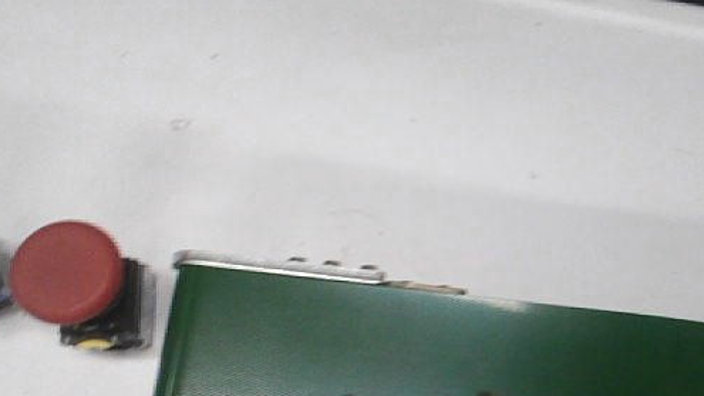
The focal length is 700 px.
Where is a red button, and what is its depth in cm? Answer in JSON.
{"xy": [66, 267], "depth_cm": 25.2}
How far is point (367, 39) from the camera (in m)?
0.37
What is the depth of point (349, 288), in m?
0.27
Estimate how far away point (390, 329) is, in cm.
26.3
